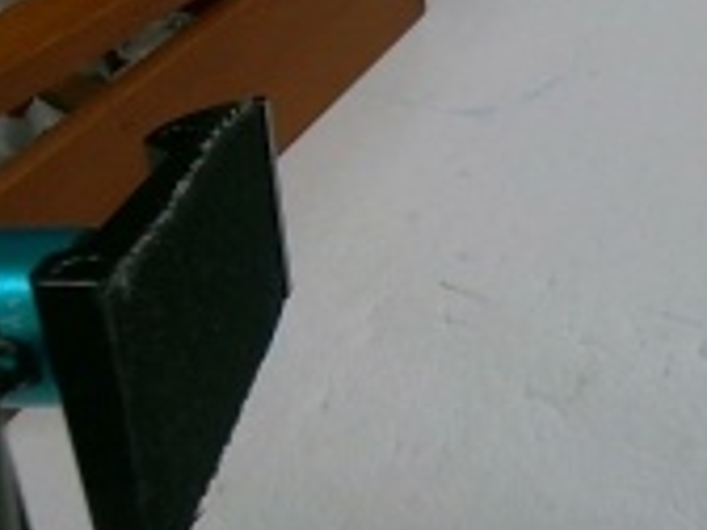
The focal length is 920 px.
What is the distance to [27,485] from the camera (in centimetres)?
21.2

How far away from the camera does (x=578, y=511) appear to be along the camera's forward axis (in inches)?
7.14

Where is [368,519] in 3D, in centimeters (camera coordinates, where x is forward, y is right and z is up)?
(19.0, 0.4, -5.1)

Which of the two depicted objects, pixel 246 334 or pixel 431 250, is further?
pixel 431 250

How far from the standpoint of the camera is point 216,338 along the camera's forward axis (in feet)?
0.320

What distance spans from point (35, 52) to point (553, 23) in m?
0.170

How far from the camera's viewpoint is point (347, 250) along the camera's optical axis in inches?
9.63

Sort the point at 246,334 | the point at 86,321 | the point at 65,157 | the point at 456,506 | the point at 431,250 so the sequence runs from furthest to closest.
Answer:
1. the point at 431,250
2. the point at 65,157
3. the point at 456,506
4. the point at 246,334
5. the point at 86,321

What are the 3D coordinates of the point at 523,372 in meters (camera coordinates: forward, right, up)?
(0.207, 0.039, -0.024)

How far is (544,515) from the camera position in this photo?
0.182 meters

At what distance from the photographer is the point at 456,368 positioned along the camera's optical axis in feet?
0.695

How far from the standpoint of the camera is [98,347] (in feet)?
0.262

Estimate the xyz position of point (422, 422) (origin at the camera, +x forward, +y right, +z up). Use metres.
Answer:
(0.203, 0.016, -0.034)

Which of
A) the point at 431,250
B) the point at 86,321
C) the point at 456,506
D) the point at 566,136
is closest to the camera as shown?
the point at 86,321

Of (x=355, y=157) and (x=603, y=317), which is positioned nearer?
(x=603, y=317)

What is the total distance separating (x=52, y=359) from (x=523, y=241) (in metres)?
0.169

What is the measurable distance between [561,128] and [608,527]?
0.128m

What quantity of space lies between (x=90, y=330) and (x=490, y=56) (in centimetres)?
23.9

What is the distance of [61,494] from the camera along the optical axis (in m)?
0.209

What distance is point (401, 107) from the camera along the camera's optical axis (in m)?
0.285

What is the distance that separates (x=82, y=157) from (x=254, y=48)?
0.060 metres

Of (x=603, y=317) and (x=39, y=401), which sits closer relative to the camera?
(x=39, y=401)

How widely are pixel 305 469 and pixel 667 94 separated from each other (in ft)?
0.516
